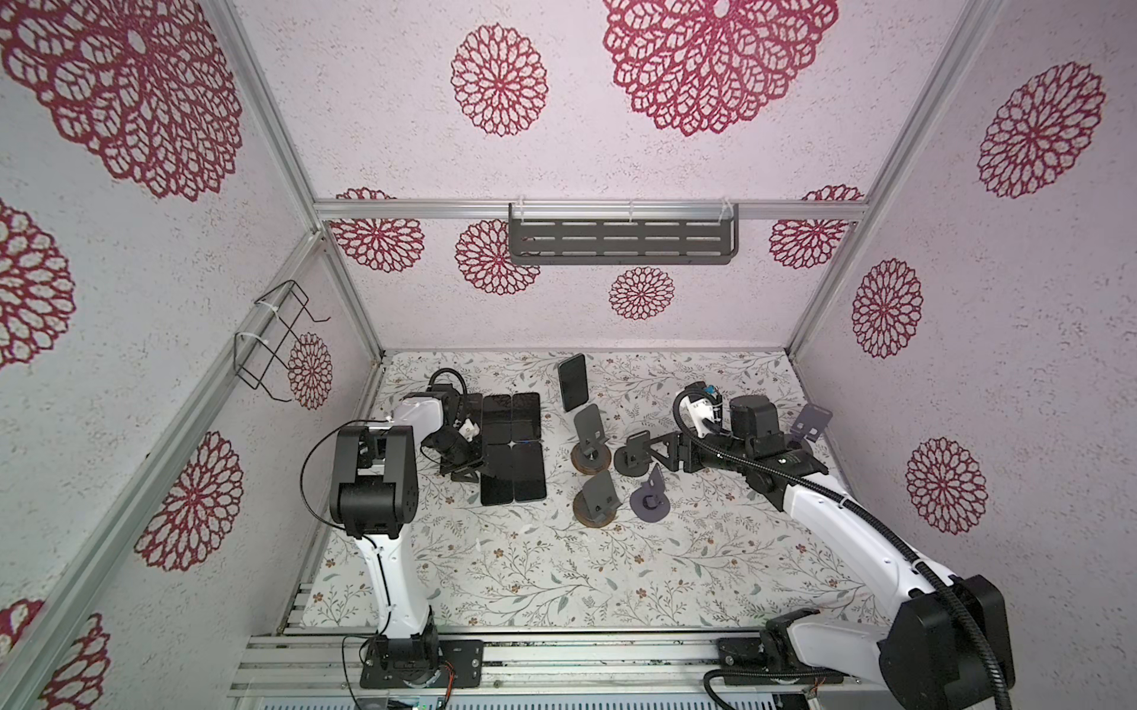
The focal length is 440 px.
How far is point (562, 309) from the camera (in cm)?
118.9
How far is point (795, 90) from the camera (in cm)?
79.8
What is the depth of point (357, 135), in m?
0.85
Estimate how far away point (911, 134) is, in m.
0.82
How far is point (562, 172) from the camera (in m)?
0.90
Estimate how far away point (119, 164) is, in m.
0.55
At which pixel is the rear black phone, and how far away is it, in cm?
(572, 374), 100.5 cm
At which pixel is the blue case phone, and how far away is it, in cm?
(525, 413), 110.1 cm
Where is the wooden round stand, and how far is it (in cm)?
(596, 504), 87.5 cm
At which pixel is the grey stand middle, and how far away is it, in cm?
(633, 460), 96.3 cm
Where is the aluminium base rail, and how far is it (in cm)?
(271, 664), 76.7 cm
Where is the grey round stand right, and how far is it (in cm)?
(809, 423), 98.2 cm
